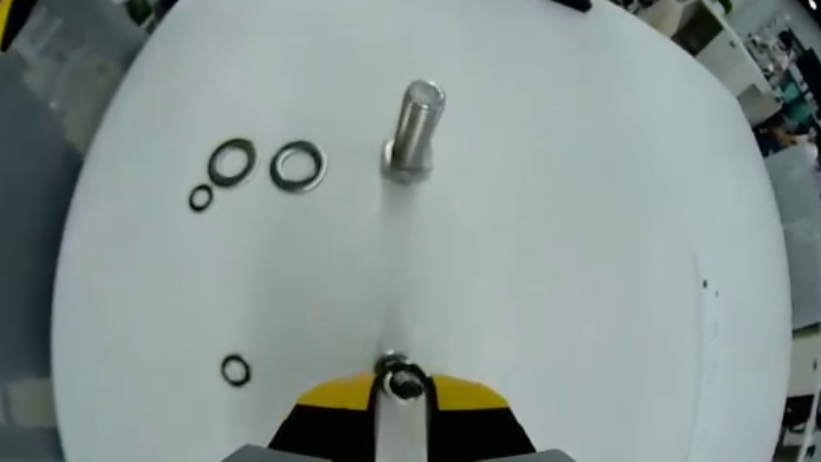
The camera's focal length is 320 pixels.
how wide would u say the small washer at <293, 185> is around 34 mm
